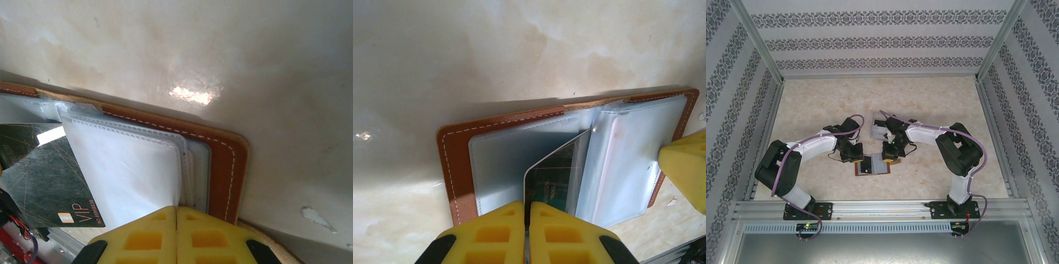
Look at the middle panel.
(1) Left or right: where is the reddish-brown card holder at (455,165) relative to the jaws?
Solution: left
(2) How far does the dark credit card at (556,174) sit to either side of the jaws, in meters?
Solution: 0.014 right
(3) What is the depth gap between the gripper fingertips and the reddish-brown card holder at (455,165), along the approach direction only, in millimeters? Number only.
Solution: 8
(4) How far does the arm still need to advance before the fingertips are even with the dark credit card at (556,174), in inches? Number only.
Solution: 0.7
